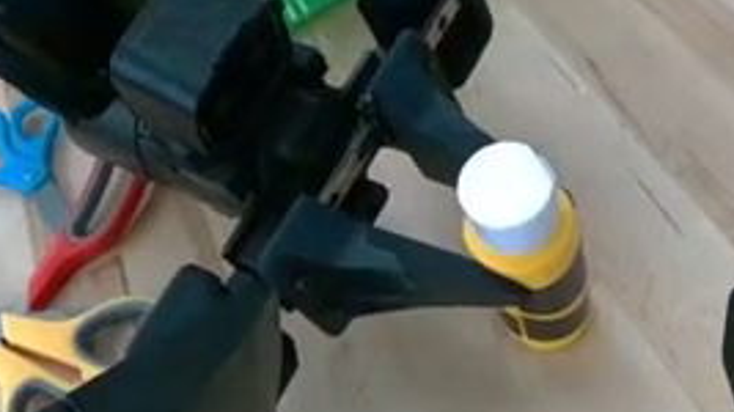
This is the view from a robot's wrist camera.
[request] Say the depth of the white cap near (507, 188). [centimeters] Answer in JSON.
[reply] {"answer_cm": 24.6}
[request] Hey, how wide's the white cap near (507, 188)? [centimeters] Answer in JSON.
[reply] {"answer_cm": 3.2}
